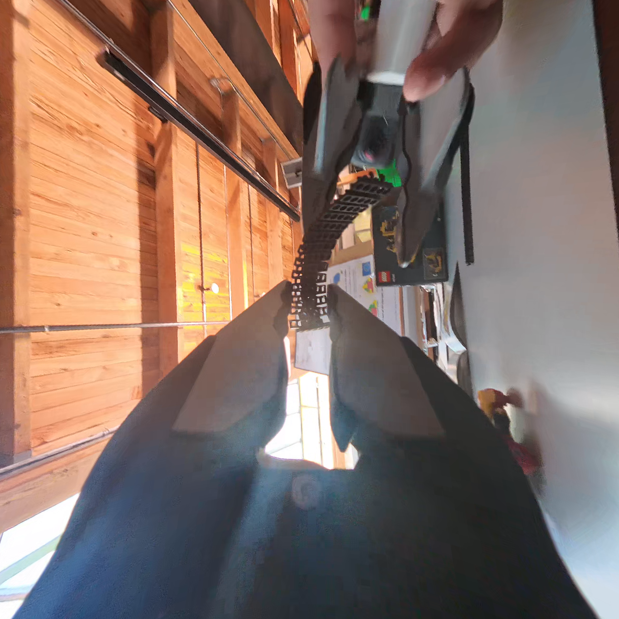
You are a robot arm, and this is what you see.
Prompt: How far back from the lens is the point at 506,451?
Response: 0.060 meters.

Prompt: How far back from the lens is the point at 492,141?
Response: 0.179 meters.

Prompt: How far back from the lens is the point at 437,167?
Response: 0.127 meters.

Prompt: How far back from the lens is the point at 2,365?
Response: 1.733 meters.

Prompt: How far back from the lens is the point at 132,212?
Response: 2.764 meters.

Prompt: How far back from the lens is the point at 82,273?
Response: 2.289 meters.

